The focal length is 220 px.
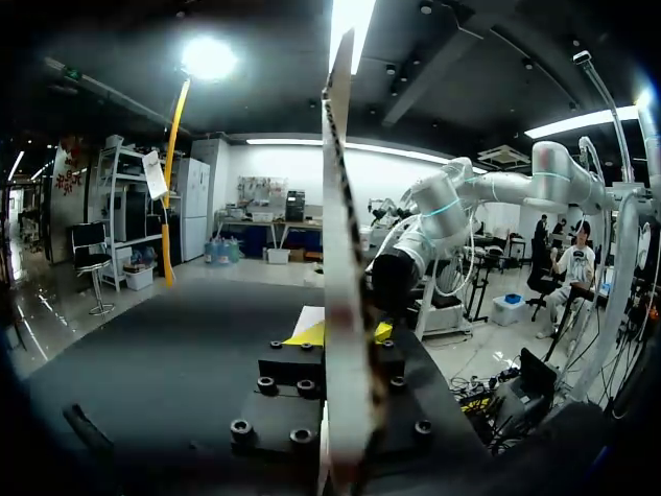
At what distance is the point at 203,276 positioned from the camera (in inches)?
117.67

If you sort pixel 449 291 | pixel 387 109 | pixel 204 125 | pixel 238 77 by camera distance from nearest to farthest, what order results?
pixel 449 291 < pixel 238 77 < pixel 387 109 < pixel 204 125

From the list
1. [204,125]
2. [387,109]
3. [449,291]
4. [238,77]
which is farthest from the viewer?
[204,125]

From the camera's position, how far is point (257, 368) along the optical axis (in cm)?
29.6

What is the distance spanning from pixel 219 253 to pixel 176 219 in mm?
1067

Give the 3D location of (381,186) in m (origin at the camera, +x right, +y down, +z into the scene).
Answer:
(1.199, -1.445, 4.943)

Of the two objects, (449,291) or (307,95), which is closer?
(449,291)

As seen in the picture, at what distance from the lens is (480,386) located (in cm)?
94.0

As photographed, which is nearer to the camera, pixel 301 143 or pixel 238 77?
pixel 238 77

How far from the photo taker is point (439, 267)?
4.422 feet

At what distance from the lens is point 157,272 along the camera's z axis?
2.655m

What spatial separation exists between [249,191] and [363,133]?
2.949 m

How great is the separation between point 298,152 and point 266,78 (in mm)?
2116

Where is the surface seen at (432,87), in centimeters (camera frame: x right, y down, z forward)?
(168.2, -264.1, 262.5)

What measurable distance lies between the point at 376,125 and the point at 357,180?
1363 millimetres

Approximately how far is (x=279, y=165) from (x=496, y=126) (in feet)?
16.642

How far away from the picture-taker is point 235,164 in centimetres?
474.9

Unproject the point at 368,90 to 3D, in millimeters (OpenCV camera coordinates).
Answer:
(675, -2854, 3215)

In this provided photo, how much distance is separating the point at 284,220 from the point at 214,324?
4211mm

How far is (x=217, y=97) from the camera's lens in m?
3.184

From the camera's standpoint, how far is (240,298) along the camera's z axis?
558 mm

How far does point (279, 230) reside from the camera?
4.559 meters

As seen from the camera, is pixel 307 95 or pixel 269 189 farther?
pixel 269 189
